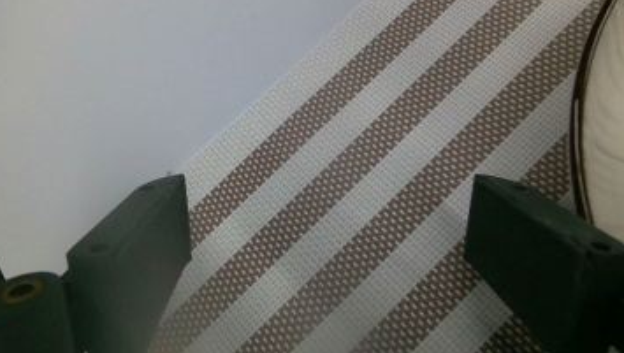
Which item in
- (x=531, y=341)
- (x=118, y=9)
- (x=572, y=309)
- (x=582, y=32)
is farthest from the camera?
(x=118, y=9)

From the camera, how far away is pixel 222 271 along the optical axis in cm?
12.5

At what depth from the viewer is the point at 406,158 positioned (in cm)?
12.6

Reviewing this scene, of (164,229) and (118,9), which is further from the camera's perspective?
(118,9)

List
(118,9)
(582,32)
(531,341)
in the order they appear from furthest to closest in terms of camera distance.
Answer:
(118,9) → (582,32) → (531,341)

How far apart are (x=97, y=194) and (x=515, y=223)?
0.14m

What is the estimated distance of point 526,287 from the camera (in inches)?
2.95

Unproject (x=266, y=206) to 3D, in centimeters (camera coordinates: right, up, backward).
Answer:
(-1.6, -1.0, -12.9)

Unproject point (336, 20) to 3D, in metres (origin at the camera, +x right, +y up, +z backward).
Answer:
(0.009, 0.060, -0.146)

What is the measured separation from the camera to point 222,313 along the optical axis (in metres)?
0.12

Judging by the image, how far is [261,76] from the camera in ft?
0.47

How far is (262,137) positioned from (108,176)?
0.204 ft

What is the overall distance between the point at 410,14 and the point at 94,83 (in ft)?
0.43

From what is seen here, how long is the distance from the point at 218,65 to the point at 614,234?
136 millimetres

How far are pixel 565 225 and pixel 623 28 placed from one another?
6.9 cm

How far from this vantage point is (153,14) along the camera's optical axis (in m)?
0.16

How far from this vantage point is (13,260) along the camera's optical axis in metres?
0.14

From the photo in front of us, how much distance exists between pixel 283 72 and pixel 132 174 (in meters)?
0.07

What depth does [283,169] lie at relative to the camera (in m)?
0.13

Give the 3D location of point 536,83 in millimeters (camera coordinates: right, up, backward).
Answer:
(73, 30, -127)

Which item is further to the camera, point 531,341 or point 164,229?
point 531,341

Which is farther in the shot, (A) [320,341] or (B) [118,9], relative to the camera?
(B) [118,9]

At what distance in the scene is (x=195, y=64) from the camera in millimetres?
150
